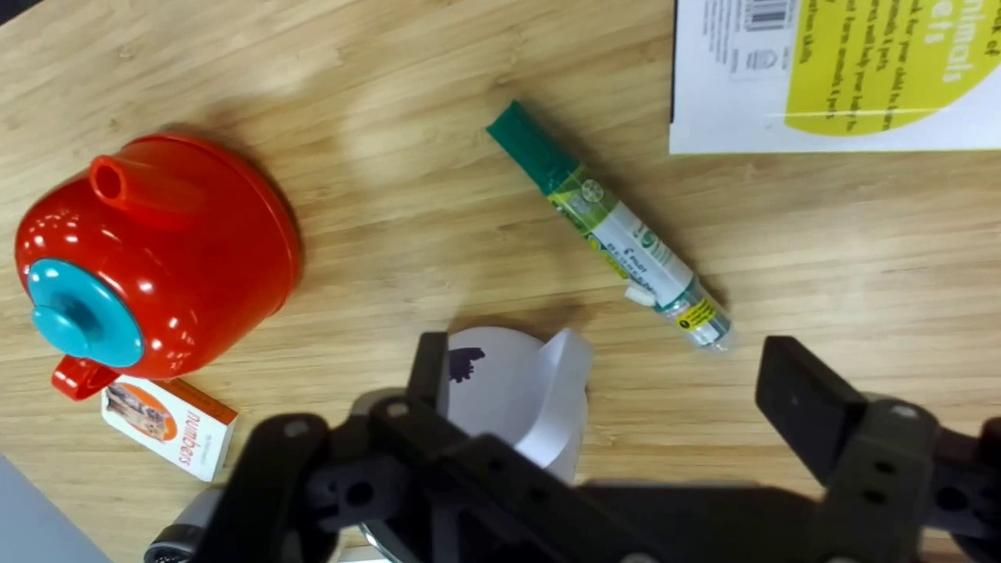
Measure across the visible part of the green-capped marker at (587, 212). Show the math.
Real size ~ 13.7 cm
Endpoints: (494, 122), (727, 349)
Size in pixels = sqrt((727 - 494)**2 + (349 - 122)**2) = 325 px
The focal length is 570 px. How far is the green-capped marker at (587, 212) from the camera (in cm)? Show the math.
Distance from the camera = focal length * real size / size in pixels = 570 * 13.7 / 325 = 24.0 cm
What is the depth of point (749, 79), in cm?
19.4
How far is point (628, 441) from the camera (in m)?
0.322
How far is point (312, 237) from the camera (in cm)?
30.3
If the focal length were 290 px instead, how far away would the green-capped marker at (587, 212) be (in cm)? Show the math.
Distance from the camera = focal length * real size / size in pixels = 290 * 13.7 / 325 = 12.2 cm
